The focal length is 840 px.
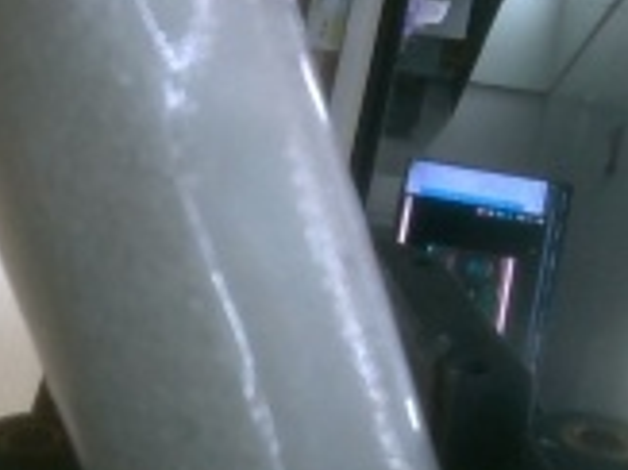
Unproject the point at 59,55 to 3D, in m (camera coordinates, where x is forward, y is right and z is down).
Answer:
(0.057, -0.018, -0.013)

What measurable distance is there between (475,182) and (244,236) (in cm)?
397.7

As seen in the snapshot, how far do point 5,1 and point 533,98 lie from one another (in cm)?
447.2

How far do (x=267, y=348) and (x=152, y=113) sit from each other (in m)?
0.019

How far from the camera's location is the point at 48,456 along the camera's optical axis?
73 mm

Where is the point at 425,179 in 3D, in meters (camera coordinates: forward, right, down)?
(3.918, 0.487, -0.251)

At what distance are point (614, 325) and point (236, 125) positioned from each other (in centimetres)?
427.8

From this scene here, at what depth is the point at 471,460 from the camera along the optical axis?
0.080 meters

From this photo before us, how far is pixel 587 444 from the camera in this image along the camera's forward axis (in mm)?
78

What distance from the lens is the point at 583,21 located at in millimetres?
4383

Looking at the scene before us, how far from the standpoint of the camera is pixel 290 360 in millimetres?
64

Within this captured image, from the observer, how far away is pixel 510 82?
4.326 meters

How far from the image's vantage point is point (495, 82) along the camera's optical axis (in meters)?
4.312

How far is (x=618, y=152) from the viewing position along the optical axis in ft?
14.299

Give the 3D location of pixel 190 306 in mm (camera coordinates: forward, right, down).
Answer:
(61, -9, 5)

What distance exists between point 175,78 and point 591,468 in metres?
0.048

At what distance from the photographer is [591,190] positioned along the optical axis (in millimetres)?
4414

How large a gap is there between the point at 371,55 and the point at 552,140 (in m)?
3.003
